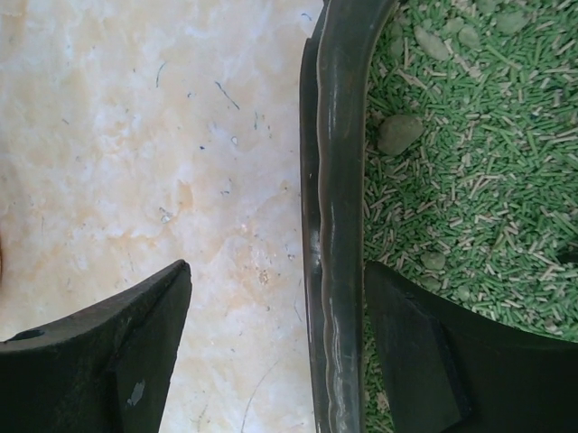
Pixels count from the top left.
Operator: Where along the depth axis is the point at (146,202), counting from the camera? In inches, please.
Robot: approximately 10.5 inches
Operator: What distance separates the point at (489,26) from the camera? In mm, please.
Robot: approximately 144 millimeters
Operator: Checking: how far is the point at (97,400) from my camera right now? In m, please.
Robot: approximately 0.073 meters
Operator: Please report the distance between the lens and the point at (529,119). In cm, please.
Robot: approximately 15.7 centimeters
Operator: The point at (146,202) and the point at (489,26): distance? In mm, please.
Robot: approximately 236 millimeters
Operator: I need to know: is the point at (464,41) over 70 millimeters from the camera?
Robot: yes
